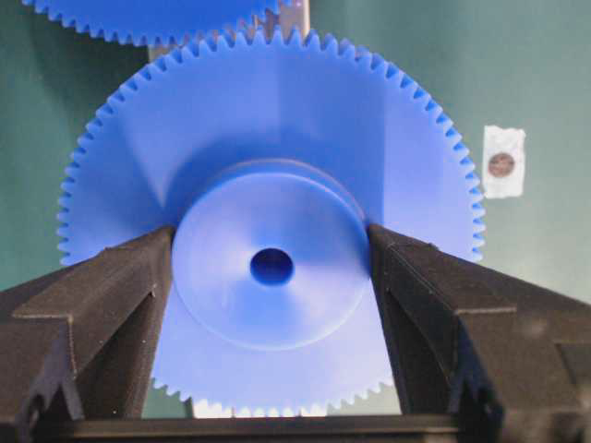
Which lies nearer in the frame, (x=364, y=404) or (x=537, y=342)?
(x=537, y=342)

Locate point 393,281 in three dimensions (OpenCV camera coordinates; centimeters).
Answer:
(2.6, 1.5, 13.9)

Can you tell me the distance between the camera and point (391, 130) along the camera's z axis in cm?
16.2

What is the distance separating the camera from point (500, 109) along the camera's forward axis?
0.836ft

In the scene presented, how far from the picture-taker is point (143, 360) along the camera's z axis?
0.133m

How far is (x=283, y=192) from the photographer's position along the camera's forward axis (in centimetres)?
15.2

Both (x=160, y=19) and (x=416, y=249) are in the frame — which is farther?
(x=160, y=19)

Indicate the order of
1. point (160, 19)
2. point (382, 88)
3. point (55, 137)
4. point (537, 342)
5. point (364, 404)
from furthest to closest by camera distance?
point (364, 404) > point (55, 137) > point (160, 19) > point (382, 88) > point (537, 342)

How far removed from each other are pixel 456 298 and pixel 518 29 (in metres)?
0.181

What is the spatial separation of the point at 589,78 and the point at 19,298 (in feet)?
0.785

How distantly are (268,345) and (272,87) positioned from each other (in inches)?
2.84

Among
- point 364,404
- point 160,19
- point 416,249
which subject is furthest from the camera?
point 364,404

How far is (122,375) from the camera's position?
0.130m

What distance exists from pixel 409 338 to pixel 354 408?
200 mm

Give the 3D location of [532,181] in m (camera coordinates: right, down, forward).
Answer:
(0.113, -0.016, 0.267)

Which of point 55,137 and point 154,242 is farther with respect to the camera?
point 55,137

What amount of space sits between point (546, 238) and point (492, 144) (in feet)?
0.182

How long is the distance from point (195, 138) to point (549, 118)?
0.170 metres

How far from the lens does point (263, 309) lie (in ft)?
0.540

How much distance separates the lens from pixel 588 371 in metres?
0.078

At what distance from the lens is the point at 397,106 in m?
0.159

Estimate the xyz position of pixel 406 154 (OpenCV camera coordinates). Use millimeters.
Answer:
(34, -18, 164)

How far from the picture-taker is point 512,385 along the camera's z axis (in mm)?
76
